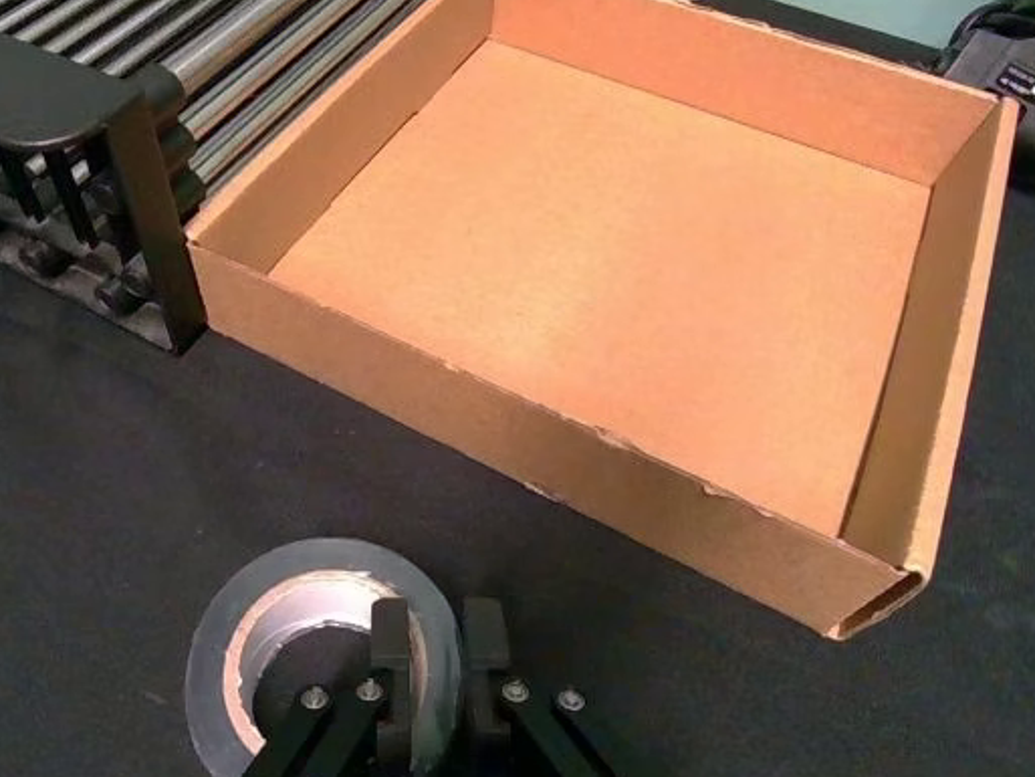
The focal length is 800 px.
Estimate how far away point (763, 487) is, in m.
0.221
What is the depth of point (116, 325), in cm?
25.3
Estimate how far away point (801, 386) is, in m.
0.242
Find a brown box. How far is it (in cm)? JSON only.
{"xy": [652, 249], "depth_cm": 27.5}
